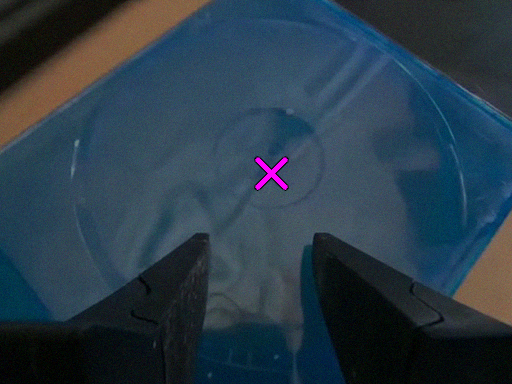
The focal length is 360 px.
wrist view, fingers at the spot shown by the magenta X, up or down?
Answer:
I'd say up.
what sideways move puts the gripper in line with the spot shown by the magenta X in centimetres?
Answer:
Should be 0.9 cm to the right.
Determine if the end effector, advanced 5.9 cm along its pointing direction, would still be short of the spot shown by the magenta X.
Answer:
No
